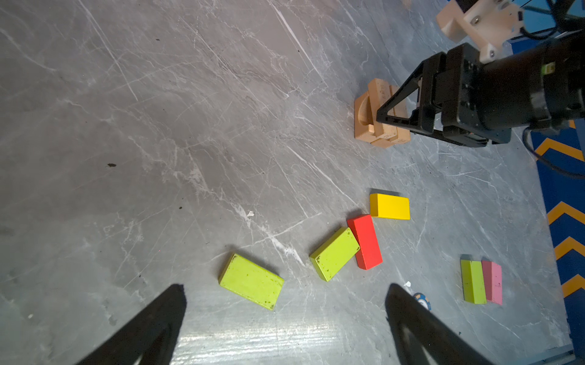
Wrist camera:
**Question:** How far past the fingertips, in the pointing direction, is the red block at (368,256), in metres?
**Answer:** Approx. 0.128 m.

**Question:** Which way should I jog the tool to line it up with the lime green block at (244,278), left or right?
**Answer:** Left, no doubt.

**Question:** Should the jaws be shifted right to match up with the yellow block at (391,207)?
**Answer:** yes

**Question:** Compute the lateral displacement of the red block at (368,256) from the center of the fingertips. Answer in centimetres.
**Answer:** It comes to 10.8 cm to the right.

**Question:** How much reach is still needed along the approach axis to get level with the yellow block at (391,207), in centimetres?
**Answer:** The yellow block at (391,207) is 17.7 cm ahead.

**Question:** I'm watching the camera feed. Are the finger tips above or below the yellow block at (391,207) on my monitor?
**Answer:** In the shot, the finger tips are below the yellow block at (391,207).

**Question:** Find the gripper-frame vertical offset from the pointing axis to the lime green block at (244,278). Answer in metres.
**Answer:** Go 0.085 m down.

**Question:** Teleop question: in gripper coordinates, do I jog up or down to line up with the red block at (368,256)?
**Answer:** To aim directly at the red block at (368,256), the end effector must shift, in its own frame, down.

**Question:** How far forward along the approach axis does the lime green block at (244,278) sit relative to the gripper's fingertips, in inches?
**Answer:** Approximately 3.1 in.

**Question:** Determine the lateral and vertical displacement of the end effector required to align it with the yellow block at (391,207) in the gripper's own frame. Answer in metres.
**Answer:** Move the gripper 0.152 m to the right and 0.075 m down.

